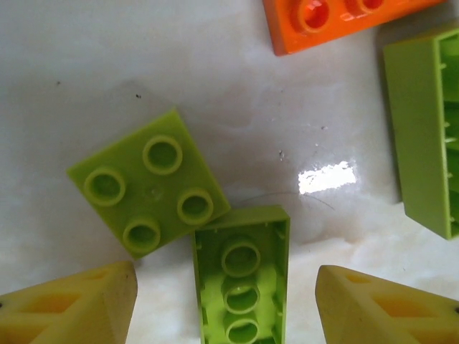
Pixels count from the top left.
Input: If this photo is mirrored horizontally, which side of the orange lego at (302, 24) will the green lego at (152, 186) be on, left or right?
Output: right
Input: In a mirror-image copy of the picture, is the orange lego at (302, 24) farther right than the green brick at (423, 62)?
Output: yes
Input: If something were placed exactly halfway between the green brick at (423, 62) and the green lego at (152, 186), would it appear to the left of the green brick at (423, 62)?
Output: yes
